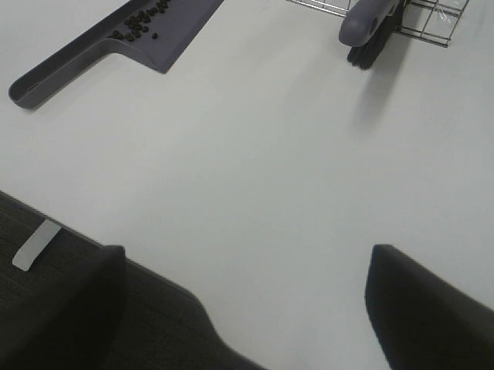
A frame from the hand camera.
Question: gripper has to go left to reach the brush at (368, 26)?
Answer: no

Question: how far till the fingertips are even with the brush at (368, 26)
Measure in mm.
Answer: ~273 mm

